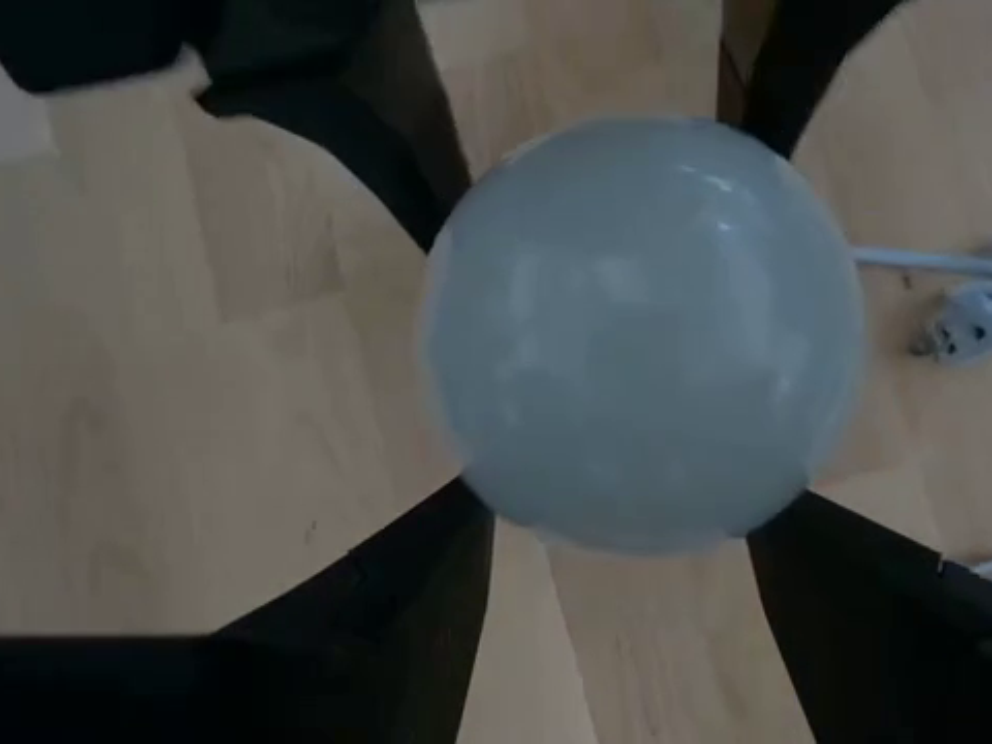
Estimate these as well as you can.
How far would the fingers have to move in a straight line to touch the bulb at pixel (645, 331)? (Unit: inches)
Around 1.7 inches.
